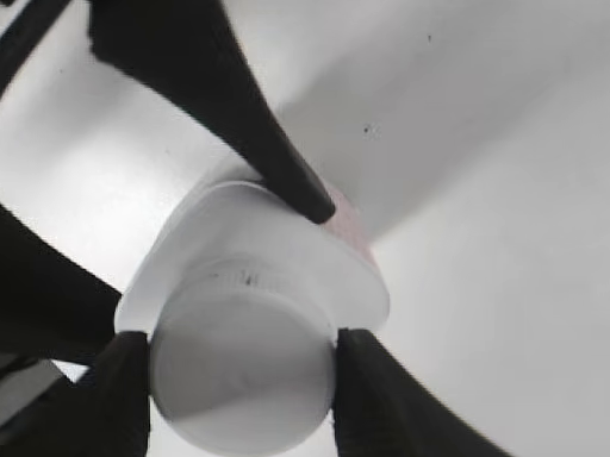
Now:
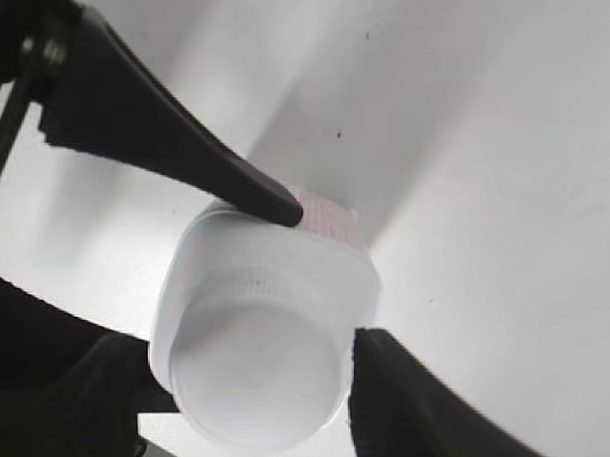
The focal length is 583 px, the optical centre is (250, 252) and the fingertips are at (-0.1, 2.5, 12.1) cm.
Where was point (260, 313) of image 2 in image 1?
[263, 309]
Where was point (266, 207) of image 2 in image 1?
[296, 197]
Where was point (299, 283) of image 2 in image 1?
[311, 286]
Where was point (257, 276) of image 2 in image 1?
[269, 268]
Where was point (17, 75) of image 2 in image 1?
out of view
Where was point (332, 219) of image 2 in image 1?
[351, 223]
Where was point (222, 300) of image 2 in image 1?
[224, 285]
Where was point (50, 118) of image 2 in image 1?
[101, 26]
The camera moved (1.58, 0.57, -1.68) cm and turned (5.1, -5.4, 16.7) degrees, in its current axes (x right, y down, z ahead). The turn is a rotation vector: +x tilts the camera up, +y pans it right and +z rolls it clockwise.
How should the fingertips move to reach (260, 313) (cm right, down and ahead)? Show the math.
Match in image 1: (263, 309)
Lens distortion: small
Without the rotation = (263, 309) rotated by (-5.1, 5.4, -16.7) degrees = (342, 348)
Shift in x = 342 - 260 = 82 px
Pixels from centre = 342 - 250 = 92 px
Depth = (focal length × move right - pixels from centre × move ahead) / shift = (583 × 1.58 - 92 × (-1.68)) / 82 = (921.14 - (-154.56)) / 82 = 1075.7 / 82 = 13.1 cm
Right of the camera = (x - centre x) × depth / focal length = (260 - 250) × 13.1 / 583 = 0.2 cm
Down from the camera = (y - centre y) × depth / focal length = (313 - 252) × 13.1 / 583 = 1.4 cm
Offset = (right, down, depth) - fingertips = (0.2, 1.4, 13.1) - (-0.1, 2.5, 12.1) = (0.3, -1.1, 1.0) cm
Between the fingers? maybe
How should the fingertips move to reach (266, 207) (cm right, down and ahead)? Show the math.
Match in image 1: (296, 197)
Lens distortion: small
Without the rotation = (296, 197) rotated by (-5.1, 5.4, -16.7) degrees = (340, 229)
Shift in x = 340 - 266 = 74 px
Pixels from centre = 340 - 250 = 90 px
Depth = (focal length × move right - pixels from centre × move ahead) / shift = (583 × 1.58 - 90 × (-1.68)) / 74 = (921.14 - (-151.2)) / 74 = 1072.34 / 74 = 14.5 cm
Right of the camera = (x - centre x) × depth / focal length = (266 - 250) × 14.5 / 583 = 0.4 cm
Down from the camera = (y - centre y) × depth / focal length = (207 - 252) × 14.5 / 583 = -1.1 cm
Offset = (right, down, depth) - fingertips = (0.4, -1.1, 14.5) - (-0.1, 2.5, 12.1) = (0.5, -3.6, 2.4) cm
Between the fingers? no
